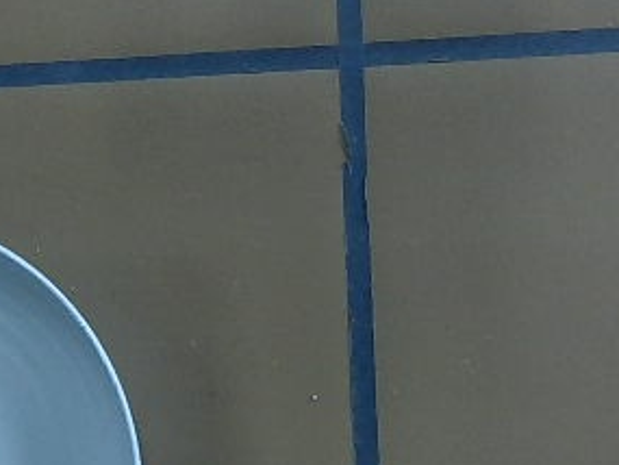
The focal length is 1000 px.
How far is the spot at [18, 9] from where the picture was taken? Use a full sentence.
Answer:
The z-distance from the camera to the spot at [18, 9] is 43.2 cm.
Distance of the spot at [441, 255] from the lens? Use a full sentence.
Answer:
Measured from the camera, the spot at [441, 255] is 42.5 cm away.
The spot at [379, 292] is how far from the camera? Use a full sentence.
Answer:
The spot at [379, 292] has a depth from the camera of 42.4 cm.
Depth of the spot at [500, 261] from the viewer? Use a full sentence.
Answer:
Seen from the camera, the spot at [500, 261] lies at a depth of 42.5 cm.
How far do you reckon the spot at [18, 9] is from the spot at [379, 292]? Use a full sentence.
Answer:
The segment joining the spot at [18, 9] and the spot at [379, 292] has a length of 20.0 cm.
